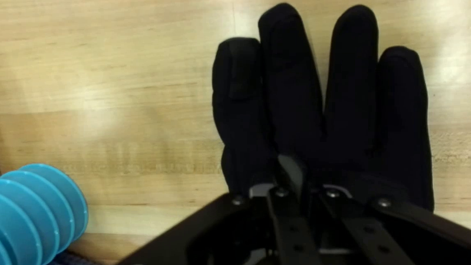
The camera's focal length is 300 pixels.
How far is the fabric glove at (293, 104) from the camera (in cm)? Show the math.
Physical size ≈ 11.7 cm
Endpoints: (212, 102), (427, 108)
Size in pixels = √((427 - 212)² + (108 - 102)²) = 215 px
Distance = focal length × physical size / size in pixels = 300 × 11.7 / 215 = 16.3 cm
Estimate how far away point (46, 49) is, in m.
0.222
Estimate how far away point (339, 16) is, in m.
0.179
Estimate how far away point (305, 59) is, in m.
0.163
